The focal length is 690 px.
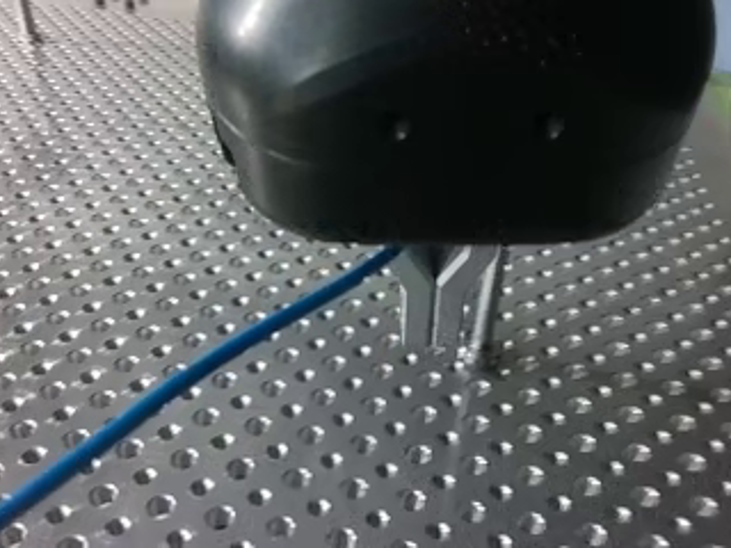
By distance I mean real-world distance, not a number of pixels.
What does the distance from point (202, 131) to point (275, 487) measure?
11.43 inches

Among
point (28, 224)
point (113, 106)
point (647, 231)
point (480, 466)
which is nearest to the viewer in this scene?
point (480, 466)

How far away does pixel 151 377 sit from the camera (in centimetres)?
27.4

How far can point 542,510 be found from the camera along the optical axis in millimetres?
232

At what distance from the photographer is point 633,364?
0.972 ft

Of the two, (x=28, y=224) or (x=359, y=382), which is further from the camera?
(x=28, y=224)

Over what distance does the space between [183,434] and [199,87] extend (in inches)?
13.34

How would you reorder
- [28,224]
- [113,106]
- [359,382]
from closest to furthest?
[359,382], [28,224], [113,106]

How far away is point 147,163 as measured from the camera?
1.376 ft

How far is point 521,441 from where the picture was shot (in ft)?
0.84

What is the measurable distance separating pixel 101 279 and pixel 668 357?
0.850 feet

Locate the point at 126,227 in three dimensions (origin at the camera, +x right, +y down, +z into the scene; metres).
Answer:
(-0.122, -0.024, 0.360)

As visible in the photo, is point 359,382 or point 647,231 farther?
point 647,231

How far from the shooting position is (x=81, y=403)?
0.855 ft

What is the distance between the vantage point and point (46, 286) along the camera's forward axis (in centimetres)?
31.8

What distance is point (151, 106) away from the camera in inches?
19.17

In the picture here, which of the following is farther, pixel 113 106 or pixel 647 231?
pixel 113 106

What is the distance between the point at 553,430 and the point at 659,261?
14.8cm

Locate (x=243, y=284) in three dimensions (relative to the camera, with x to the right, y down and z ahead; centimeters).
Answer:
(-5.7, 0.5, 32.7)

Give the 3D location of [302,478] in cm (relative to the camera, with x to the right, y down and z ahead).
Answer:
(-2.2, 7.1, 23.9)

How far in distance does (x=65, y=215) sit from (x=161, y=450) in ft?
0.58

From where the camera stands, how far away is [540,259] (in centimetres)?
35.9

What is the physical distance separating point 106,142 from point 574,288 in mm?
296
